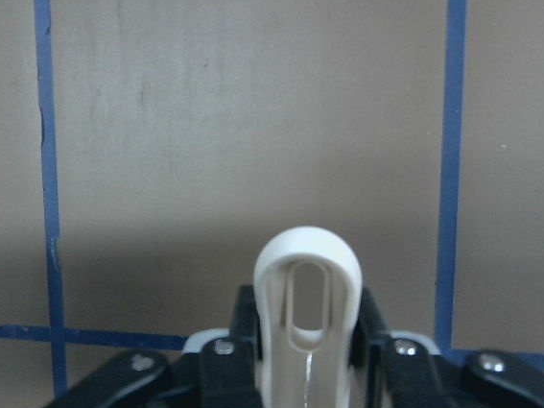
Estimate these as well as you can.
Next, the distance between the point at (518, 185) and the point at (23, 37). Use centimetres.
30.8 centimetres.
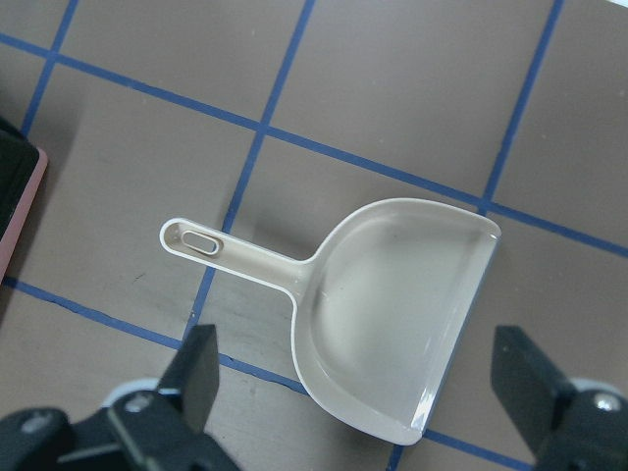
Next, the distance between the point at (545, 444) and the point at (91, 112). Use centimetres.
50.8 centimetres.
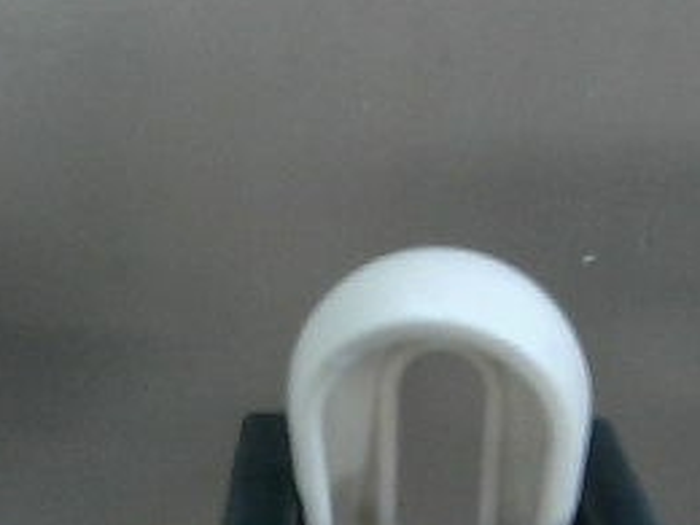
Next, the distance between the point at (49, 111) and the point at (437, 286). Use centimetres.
12.7 centimetres.
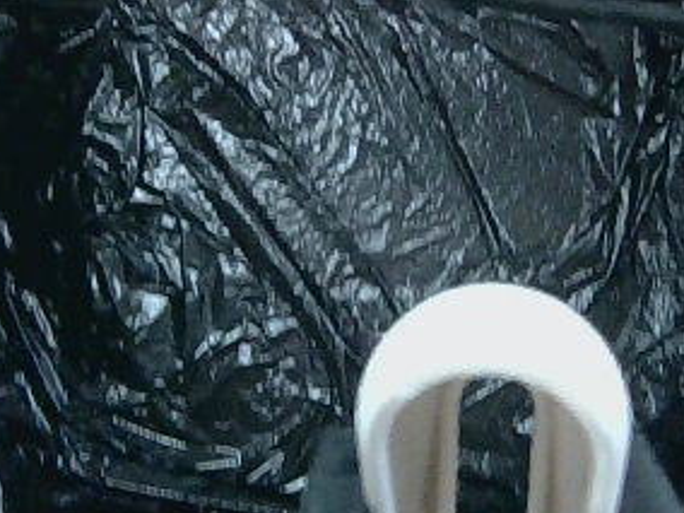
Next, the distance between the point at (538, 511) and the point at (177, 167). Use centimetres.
25.3 centimetres.
